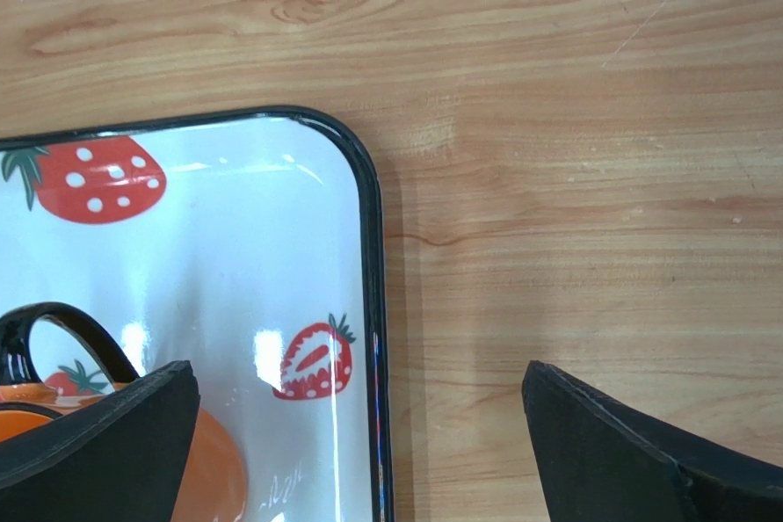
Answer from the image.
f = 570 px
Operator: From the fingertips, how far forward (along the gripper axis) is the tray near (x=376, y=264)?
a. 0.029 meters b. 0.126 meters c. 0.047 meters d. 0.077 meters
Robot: d
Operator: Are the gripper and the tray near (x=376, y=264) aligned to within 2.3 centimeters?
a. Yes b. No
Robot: b
